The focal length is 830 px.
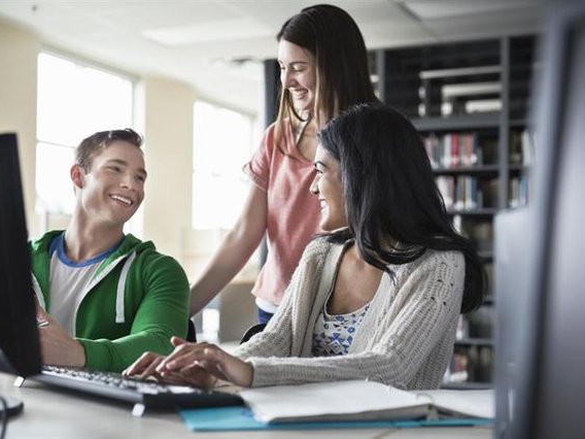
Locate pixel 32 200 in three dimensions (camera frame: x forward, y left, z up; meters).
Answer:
(6.50, 2.04, 0.15)

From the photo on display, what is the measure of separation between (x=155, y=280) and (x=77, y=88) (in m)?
5.98

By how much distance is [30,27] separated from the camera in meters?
6.30

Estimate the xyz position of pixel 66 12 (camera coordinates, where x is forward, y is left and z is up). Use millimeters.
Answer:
(5848, 1595, 1457)

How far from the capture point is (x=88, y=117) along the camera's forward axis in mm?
7429

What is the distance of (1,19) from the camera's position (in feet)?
20.0

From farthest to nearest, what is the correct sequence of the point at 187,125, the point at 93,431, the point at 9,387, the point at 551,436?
the point at 187,125 → the point at 9,387 → the point at 93,431 → the point at 551,436

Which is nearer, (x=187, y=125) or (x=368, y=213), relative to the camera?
(x=368, y=213)

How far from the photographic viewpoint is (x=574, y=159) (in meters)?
0.38

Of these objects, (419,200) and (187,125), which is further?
(187,125)

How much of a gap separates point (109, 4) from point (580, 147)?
558cm

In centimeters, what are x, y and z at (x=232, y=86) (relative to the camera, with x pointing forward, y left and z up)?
(862, 63, 139)

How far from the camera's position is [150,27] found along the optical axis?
622cm

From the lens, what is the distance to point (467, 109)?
9.54 meters

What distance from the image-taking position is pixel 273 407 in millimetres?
916

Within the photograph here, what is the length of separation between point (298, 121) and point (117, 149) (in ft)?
1.39

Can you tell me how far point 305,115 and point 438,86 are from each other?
4.41 m

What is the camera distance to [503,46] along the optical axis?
5.62m

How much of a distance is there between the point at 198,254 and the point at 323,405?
18.3 ft

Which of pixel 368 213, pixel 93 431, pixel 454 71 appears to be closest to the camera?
pixel 93 431

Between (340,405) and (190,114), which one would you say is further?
(190,114)

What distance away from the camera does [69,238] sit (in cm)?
176

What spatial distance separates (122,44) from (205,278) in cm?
512
